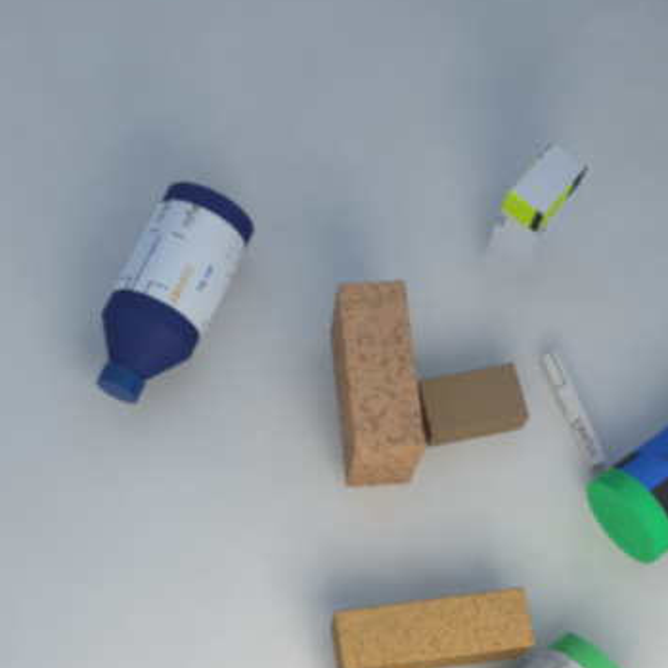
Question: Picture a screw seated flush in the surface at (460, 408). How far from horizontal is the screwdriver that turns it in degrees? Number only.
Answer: 90

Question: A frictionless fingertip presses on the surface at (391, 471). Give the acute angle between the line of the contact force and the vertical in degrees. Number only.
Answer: 90

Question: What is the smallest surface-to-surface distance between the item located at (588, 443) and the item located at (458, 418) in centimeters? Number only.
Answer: 2.5

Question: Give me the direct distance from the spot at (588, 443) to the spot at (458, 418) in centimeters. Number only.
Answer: 8.9

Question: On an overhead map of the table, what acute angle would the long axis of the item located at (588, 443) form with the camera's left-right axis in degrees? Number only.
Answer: 69

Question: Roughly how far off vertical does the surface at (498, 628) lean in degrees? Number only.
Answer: 90

